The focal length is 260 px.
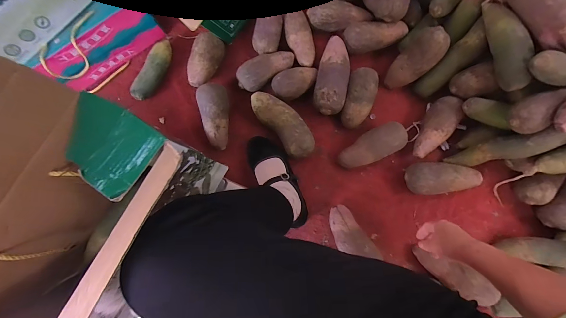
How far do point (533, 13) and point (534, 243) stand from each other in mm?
463

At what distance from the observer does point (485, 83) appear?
0.567 metres

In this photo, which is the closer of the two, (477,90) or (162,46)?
(477,90)

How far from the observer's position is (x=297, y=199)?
1.823ft

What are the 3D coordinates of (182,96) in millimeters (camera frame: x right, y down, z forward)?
(-273, -169, 709)

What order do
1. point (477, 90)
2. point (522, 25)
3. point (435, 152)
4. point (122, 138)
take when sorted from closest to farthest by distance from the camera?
point (122, 138)
point (522, 25)
point (477, 90)
point (435, 152)

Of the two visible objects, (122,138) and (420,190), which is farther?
(420,190)

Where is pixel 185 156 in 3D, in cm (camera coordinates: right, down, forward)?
(-13.5, -0.4, 36.0)

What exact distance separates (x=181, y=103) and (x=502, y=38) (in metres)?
0.741

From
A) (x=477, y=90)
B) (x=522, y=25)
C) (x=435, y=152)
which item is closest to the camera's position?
(x=522, y=25)

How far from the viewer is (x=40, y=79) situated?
0.288 m

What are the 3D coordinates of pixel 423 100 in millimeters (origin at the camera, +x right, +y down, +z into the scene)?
(353, -147, 655)

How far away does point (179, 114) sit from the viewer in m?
0.708

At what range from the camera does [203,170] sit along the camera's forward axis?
0.448 metres

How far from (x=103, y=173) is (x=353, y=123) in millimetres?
518

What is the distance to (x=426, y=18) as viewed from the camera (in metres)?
0.646

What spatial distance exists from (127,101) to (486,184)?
0.934m

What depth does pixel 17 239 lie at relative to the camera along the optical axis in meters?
0.362

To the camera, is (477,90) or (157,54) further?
(157,54)

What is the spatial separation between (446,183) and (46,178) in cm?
71.9

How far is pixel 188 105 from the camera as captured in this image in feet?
2.315

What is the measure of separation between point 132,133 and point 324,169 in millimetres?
444

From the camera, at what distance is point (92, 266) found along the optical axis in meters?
0.285
